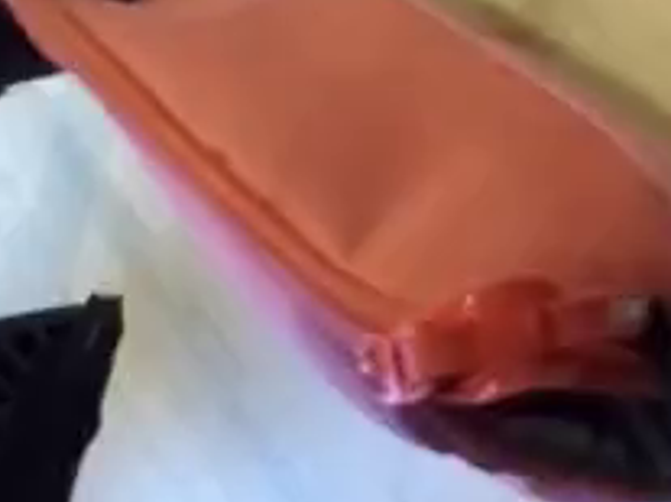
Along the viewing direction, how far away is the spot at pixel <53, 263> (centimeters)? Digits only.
55.0
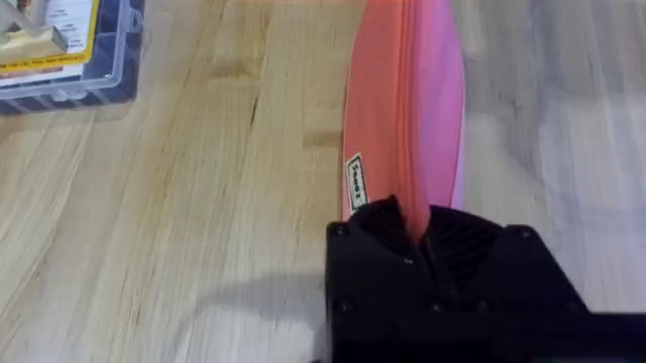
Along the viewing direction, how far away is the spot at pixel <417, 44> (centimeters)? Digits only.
21.2
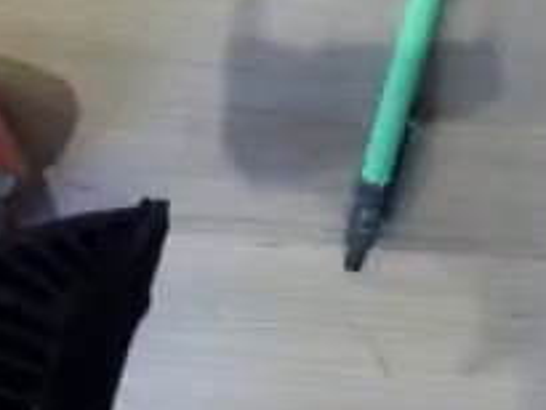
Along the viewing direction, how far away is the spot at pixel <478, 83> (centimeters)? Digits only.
31.5
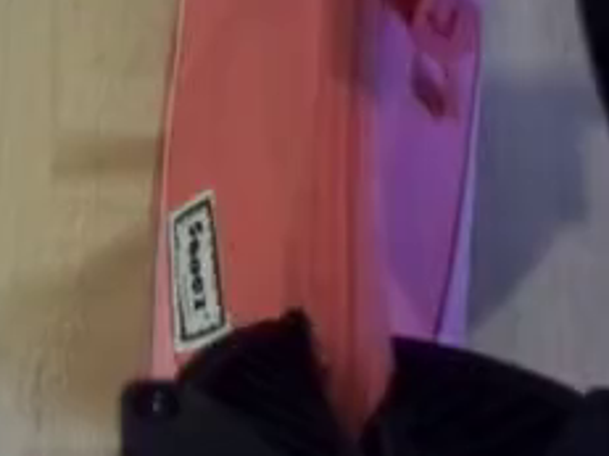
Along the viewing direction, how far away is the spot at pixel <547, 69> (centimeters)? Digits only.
32.2
